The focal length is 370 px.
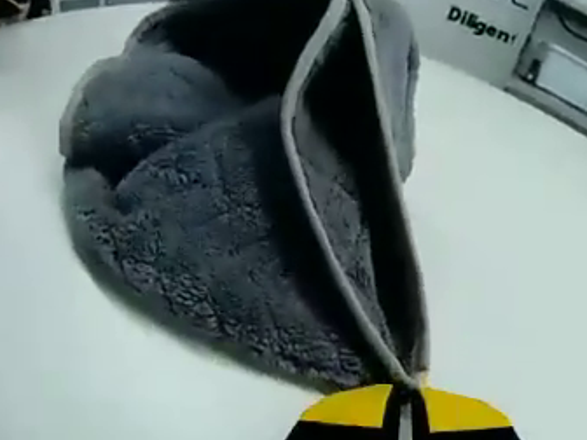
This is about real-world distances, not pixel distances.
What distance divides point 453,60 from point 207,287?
2.642 m

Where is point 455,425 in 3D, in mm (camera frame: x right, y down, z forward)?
(38, 54, 78)

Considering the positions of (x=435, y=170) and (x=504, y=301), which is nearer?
(x=504, y=301)

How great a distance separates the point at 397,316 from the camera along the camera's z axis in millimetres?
128

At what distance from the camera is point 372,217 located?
0.442 feet

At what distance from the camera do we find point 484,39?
204.9cm

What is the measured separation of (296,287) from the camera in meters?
0.124

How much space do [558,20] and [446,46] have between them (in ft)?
2.704

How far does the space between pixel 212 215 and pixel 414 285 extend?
0.258ft

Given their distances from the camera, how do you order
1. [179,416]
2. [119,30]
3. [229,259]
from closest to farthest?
1. [179,416]
2. [229,259]
3. [119,30]

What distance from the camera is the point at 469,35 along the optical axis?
2.102m

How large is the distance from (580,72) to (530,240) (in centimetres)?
206.6

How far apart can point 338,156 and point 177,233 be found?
0.067 m

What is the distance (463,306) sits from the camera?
161 millimetres

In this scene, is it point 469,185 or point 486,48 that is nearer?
point 469,185

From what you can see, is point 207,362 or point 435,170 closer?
point 207,362

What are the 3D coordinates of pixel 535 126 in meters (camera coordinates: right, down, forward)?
(0.429, -0.175, 0.548)

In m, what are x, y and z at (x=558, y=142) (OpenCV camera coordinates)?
(0.450, -0.140, 0.509)

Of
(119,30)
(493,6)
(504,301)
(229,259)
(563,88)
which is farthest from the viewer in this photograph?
(493,6)

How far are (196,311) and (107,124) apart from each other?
106 millimetres

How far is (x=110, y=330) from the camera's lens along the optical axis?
121 mm

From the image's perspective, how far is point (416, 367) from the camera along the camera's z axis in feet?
0.391

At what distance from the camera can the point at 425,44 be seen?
7.506 ft
